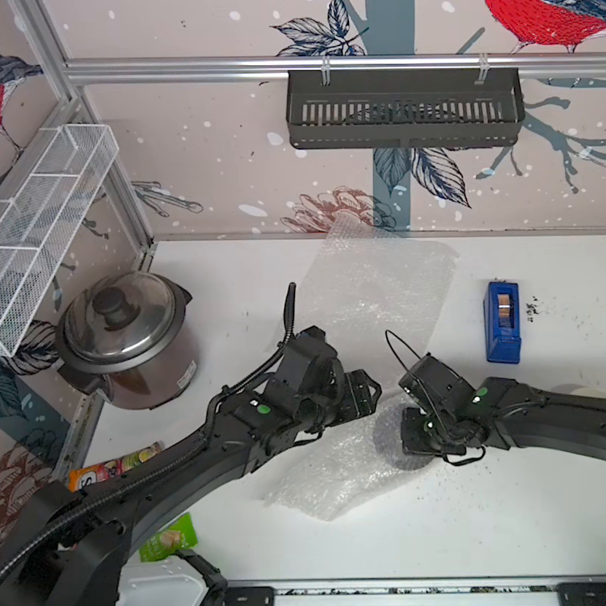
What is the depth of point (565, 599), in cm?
75.4
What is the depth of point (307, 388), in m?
0.67
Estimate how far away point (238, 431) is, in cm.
57.9
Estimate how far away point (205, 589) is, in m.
0.64
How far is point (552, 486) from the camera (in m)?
0.87
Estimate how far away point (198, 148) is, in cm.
110.1
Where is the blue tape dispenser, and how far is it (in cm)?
(501, 305), 101.9 cm
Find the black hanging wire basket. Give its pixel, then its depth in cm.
(352, 112), 108.3 cm
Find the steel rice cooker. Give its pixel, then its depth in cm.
(126, 338), 87.0 cm
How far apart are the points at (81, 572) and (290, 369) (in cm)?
29.9
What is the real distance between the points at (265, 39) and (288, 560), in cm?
85.9
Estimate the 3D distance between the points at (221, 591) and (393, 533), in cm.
27.4
